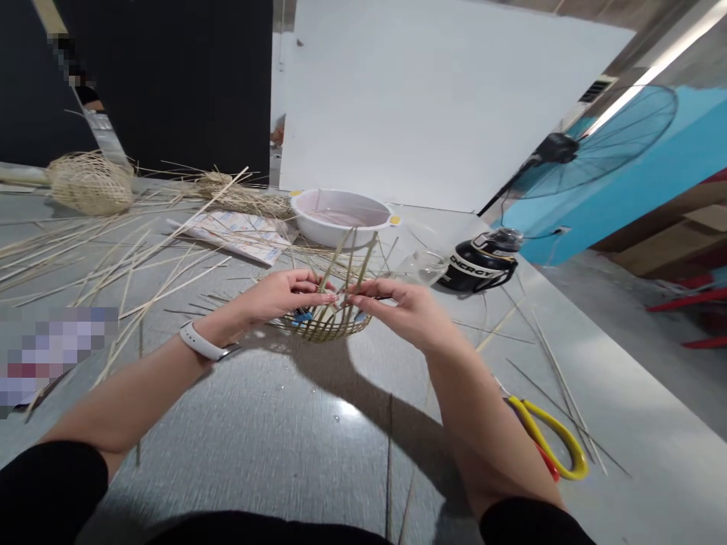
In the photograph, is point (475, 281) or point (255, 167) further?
point (255, 167)

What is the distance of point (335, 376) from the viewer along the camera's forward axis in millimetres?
362

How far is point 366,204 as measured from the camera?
685 millimetres

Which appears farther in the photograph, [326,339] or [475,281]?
[475,281]

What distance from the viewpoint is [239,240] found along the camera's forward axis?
0.542 meters

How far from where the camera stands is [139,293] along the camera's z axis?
1.144ft

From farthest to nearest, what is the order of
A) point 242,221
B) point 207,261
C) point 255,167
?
point 255,167 → point 242,221 → point 207,261

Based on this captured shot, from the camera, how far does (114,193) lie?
441 mm

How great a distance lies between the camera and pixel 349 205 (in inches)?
27.85

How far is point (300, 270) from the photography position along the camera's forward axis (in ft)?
0.954

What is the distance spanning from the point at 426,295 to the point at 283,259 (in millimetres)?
368

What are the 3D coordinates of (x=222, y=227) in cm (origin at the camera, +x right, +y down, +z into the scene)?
(-37.2, -15.9, 56.1)

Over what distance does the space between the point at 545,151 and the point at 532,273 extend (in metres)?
1.525

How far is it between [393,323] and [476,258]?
38.2cm

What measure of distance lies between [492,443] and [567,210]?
8.684 feet

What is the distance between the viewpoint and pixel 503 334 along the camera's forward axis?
564 mm

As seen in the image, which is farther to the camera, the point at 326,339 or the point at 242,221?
the point at 242,221

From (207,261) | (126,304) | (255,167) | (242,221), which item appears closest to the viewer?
(126,304)

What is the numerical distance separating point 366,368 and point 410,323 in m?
0.200

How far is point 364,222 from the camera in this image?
74.1cm

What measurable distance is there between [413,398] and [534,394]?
225 millimetres

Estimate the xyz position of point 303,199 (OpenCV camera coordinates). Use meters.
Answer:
(-0.179, -0.287, 0.673)

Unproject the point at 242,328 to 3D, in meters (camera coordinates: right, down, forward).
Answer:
(-0.129, 0.079, 0.231)
